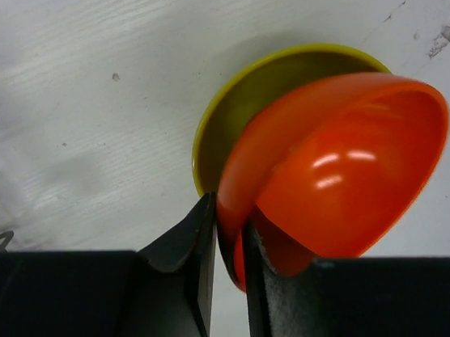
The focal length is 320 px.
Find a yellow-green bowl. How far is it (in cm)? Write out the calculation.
Location: (290, 68)
Opposite edges: (193, 155), (350, 47)
Size in pixels = √((350 - 193)² + (155 - 47)²) = 191 px
Physical size ≈ 10.4 cm
Distance = focal length × physical size / size in pixels = 320 × 10.4 / 191 = 17.4 cm
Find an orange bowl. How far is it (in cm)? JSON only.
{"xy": [337, 158], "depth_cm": 16.1}
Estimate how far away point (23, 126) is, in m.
0.188
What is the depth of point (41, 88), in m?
0.180
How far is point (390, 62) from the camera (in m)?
0.202
